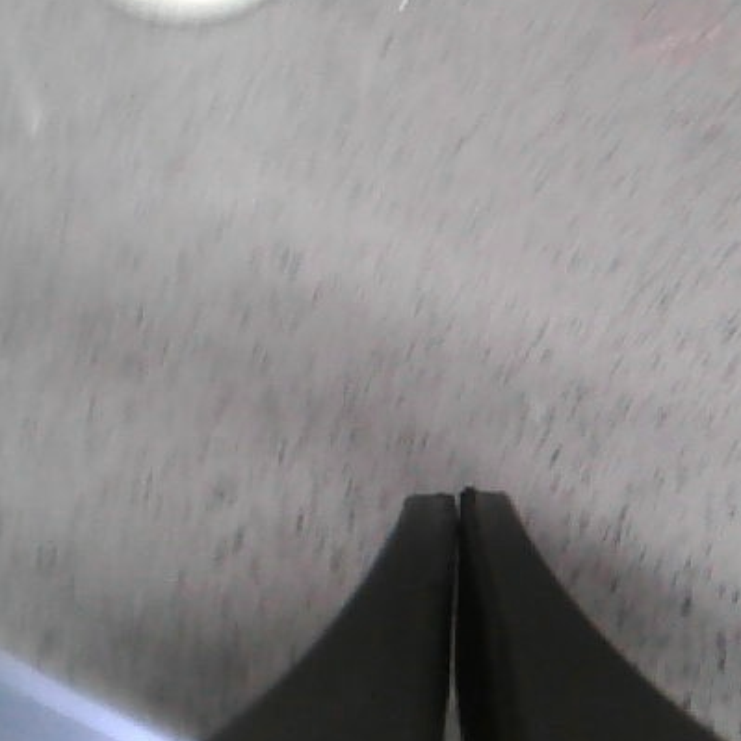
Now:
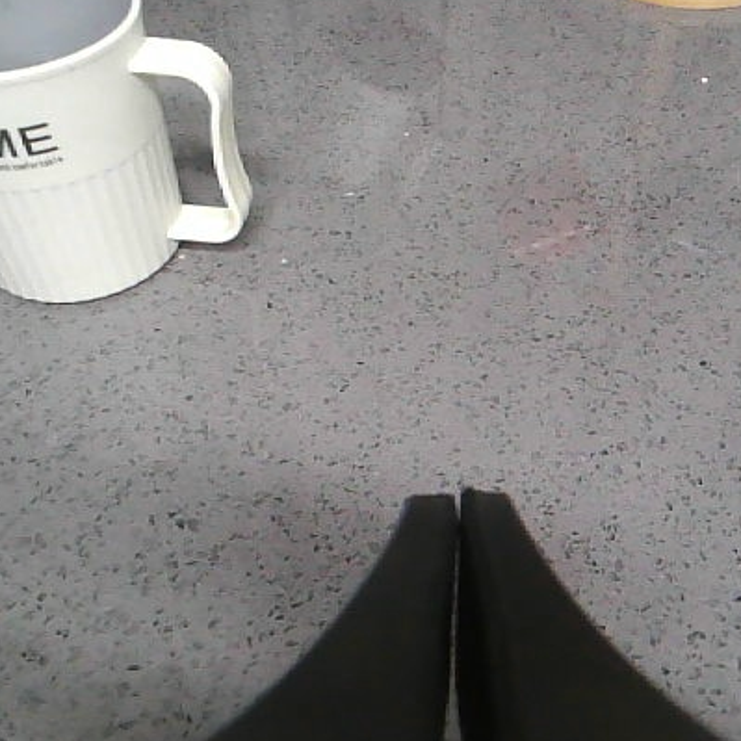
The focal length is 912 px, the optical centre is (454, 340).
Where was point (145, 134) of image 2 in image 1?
out of view
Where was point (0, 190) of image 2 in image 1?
out of view
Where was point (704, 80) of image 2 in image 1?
out of view
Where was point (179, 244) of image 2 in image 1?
out of view
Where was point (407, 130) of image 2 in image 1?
out of view
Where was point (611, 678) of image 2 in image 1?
on the gripper
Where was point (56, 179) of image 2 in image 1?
out of view
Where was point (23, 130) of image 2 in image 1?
out of view
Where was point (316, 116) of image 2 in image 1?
out of view
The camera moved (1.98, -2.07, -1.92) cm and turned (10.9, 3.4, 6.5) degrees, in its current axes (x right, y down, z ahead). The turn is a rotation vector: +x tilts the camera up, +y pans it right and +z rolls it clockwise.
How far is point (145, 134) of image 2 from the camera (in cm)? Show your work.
Same point in image 1: out of view, so can't triangulate
Estimated depth ≈ 31.3 cm
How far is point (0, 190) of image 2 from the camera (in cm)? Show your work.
Same point in image 1: out of view, so can't triangulate
Estimated depth ≈ 29.5 cm
